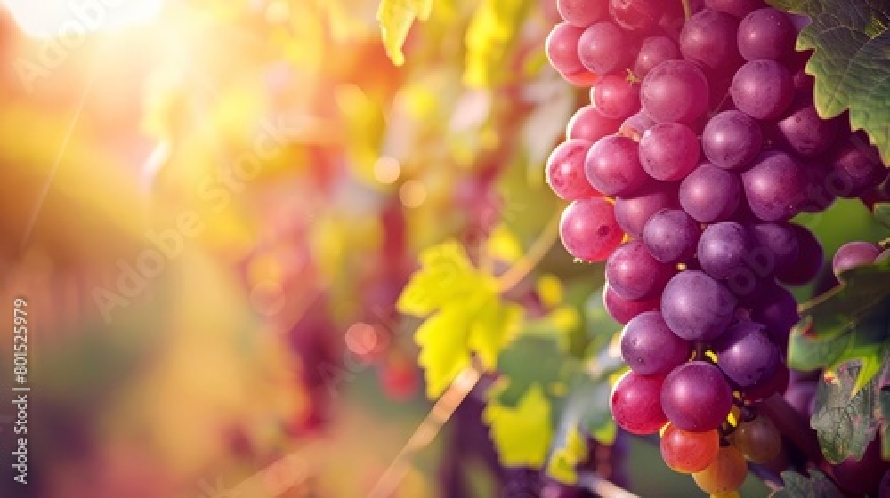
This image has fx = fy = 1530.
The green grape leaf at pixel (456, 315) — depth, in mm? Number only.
597
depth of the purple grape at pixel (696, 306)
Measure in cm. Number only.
39.4
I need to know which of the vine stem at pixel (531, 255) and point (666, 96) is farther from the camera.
vine stem at pixel (531, 255)
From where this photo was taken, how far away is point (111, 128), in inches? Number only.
29.1
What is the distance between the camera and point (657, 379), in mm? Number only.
405
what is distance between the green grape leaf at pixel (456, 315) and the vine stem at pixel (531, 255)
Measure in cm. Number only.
3.9
